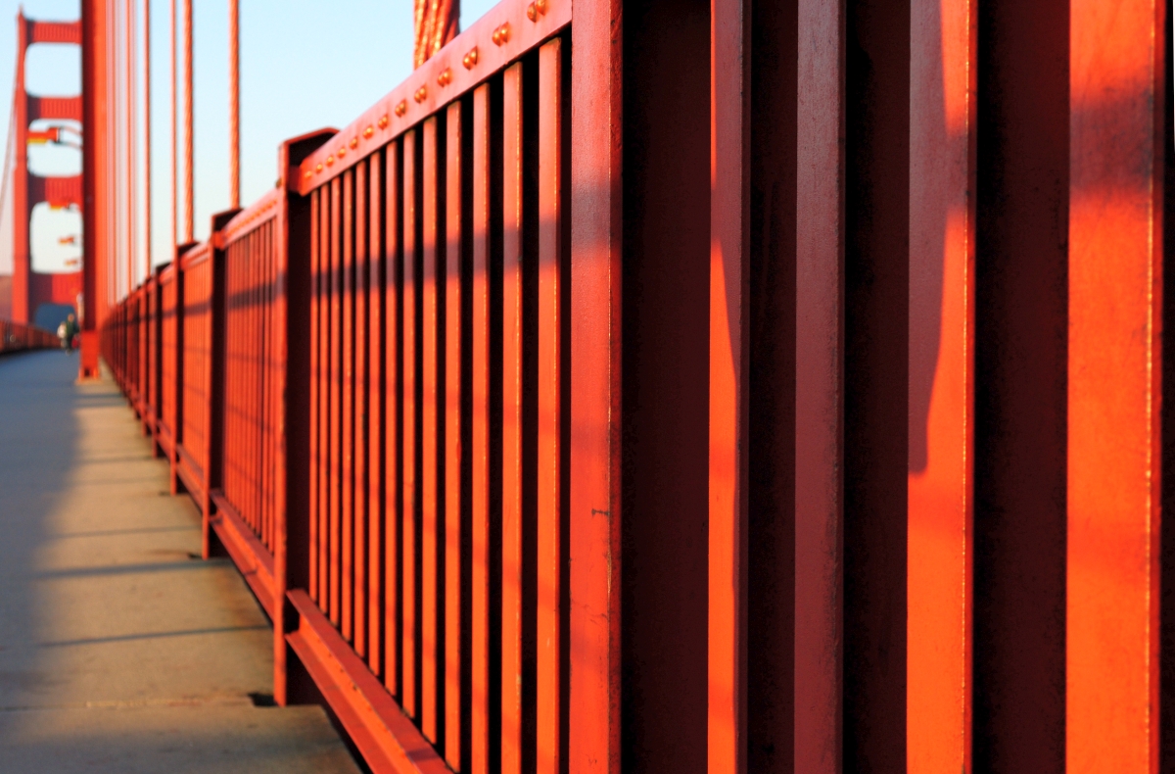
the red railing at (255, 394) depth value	4.84 m
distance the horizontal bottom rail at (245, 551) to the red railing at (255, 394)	0.43 m
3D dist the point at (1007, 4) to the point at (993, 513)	0.73 m
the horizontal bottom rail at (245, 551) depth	4.75 m
